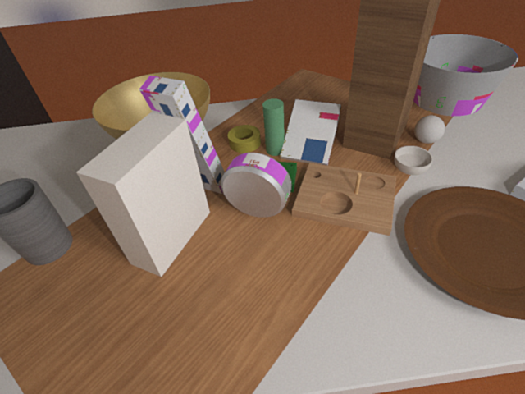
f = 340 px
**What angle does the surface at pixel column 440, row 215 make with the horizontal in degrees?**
Approx. 23°.

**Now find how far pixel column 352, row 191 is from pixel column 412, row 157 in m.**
Approx. 0.131 m.

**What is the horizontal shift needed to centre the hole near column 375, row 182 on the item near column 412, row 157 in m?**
Approx. 0.081 m.

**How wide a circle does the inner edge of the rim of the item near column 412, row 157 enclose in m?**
Approx. 0.048 m.

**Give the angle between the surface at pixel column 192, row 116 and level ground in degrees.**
Approx. 90°.

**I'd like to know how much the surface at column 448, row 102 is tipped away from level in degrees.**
Approx. 76°.

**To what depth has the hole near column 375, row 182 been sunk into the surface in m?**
Approx. 0.003 m.

